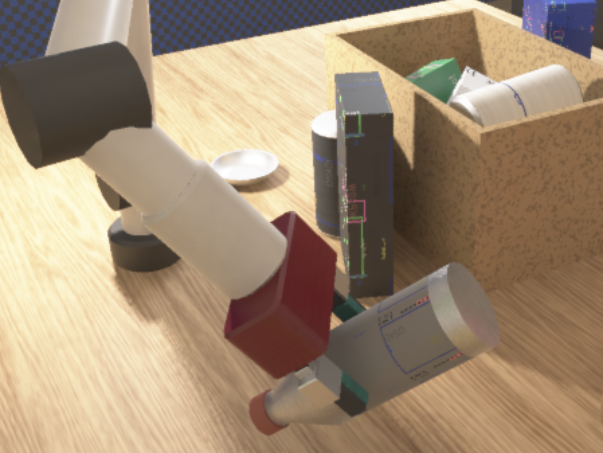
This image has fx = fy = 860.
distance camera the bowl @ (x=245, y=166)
1.051 m
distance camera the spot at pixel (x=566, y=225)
0.808 m
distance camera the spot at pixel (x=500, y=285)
0.806 m
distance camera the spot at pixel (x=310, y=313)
0.525 m
